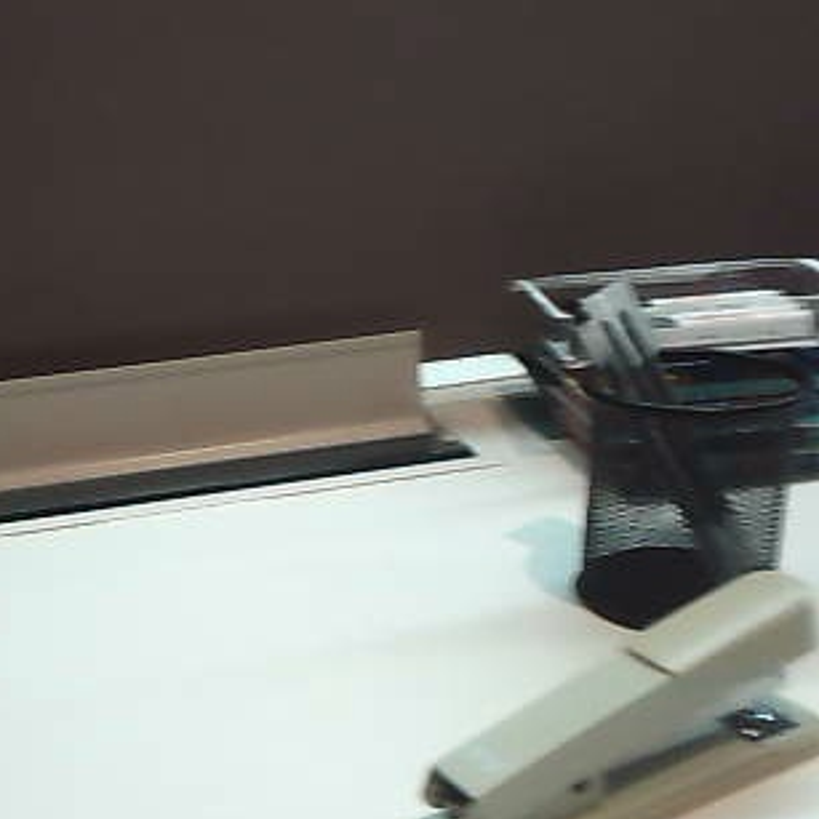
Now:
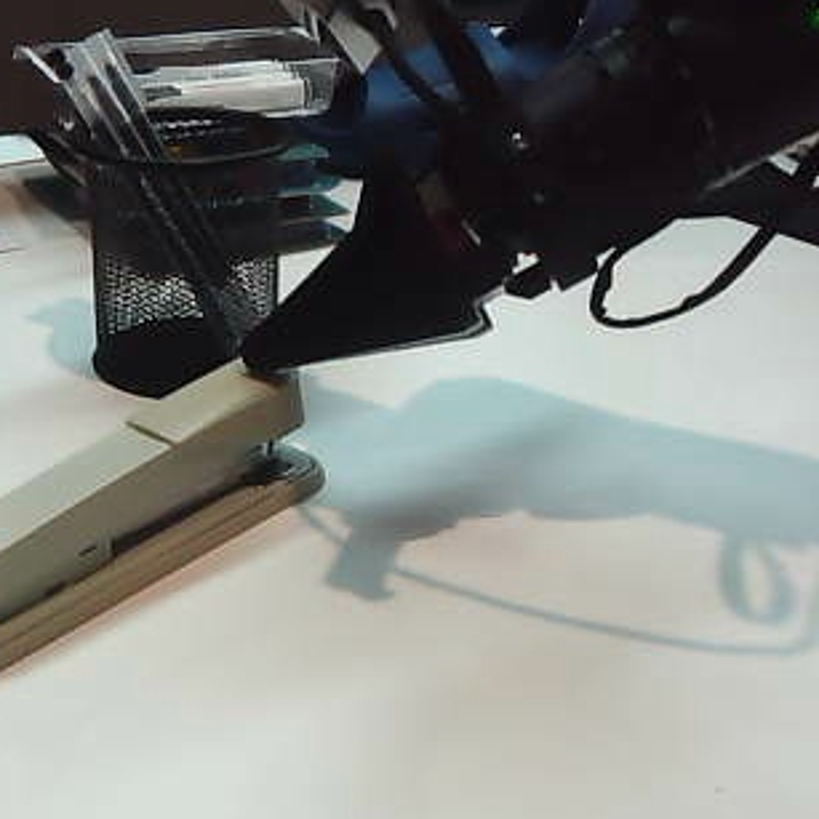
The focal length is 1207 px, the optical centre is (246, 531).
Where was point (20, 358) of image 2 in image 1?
[499, 576]
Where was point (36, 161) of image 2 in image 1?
[516, 377]
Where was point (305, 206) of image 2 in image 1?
[805, 438]
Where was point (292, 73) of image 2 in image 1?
[799, 305]
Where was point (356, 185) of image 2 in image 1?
out of view
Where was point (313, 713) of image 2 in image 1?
out of view
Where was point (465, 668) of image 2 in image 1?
out of view
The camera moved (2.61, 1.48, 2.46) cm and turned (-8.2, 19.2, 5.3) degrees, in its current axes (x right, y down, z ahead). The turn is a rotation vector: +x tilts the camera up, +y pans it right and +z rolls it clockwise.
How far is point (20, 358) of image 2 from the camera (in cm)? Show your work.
In image 1: (499, 576)
Lens distortion: small
With the camera's turn undone = (499, 576) rotated by (8.2, -19.2, -5.3) degrees = (85, 397)
Parallax in x = 85 - 20 = 65 px
Pixels from centre = 85 - 246 = -161 px
Depth = (focal length * move right - pixels from centre * move ahead) / parallax = (1207 * 2.61 - (-161) * 2.46) / 65 = (3150.27 - (-396.06)) / 65 = 3546.33 / 65 = 54.6 cm
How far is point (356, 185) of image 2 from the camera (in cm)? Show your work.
In image 1: out of view, so can't triangulate
Depth by eye ≈ 77.1 cm
